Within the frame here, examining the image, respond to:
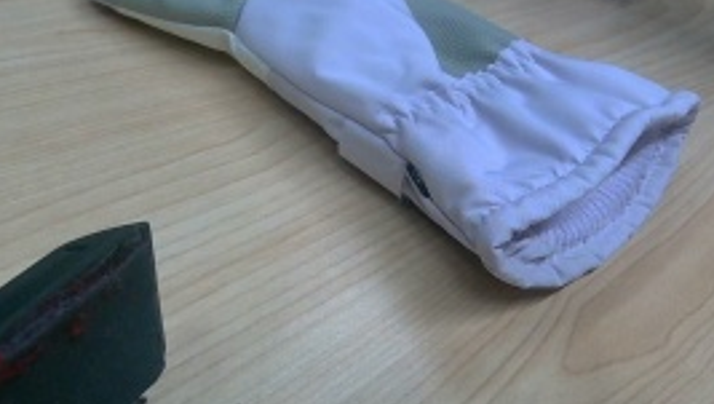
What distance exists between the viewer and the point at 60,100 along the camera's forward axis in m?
0.21

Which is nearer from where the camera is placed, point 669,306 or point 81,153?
point 669,306

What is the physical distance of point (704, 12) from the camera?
35.4 centimetres

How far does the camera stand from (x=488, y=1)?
12.74 inches

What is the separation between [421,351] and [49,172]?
0.406 feet

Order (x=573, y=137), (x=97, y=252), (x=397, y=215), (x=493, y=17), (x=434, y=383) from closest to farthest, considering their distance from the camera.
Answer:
(x=97, y=252)
(x=434, y=383)
(x=573, y=137)
(x=397, y=215)
(x=493, y=17)

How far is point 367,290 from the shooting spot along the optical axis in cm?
15.9

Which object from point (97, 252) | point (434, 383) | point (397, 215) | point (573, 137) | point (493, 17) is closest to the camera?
point (97, 252)

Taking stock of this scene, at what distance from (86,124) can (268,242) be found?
0.08 meters

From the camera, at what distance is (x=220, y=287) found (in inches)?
6.07

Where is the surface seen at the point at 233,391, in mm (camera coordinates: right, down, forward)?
(-28, 43, 132)

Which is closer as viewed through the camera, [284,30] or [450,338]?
[450,338]

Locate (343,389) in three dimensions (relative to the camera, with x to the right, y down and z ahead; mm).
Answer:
(-3, 44, 135)

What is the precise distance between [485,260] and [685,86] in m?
0.19

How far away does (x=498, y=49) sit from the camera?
21.6cm

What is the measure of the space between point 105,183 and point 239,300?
2.44 inches

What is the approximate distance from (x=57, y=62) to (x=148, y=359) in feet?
0.59

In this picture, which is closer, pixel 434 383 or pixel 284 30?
pixel 434 383

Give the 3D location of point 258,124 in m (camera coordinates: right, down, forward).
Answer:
(-0.035, -0.027, 0.212)

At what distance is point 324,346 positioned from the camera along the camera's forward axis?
0.471 ft

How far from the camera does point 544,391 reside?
140 millimetres

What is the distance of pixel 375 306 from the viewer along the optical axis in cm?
15.5

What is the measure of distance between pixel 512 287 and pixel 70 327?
0.411 feet
